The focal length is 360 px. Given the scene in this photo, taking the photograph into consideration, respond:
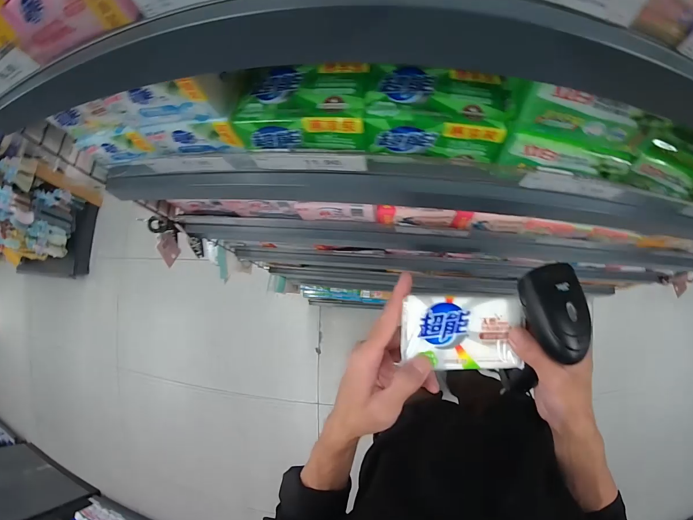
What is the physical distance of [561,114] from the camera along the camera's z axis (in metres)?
0.19

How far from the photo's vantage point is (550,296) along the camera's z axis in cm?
26.4

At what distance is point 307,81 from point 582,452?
437mm

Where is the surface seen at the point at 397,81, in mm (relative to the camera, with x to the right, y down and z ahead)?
(35, -137, 247)

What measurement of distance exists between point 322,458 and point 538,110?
1.209 feet

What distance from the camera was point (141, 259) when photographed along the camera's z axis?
1.77 metres

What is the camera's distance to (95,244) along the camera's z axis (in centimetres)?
195.7

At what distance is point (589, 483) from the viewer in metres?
0.27

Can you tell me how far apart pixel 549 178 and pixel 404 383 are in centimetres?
21.5

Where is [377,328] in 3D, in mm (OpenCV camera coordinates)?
(27, 61, 311)

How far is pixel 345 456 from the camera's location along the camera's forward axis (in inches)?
13.11

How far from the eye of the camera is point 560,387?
0.26 m

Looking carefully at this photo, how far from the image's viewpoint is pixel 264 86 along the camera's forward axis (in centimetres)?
26.3

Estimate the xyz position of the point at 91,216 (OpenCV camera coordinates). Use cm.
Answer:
(-168.3, -27.6, 185.2)

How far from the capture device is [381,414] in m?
0.28
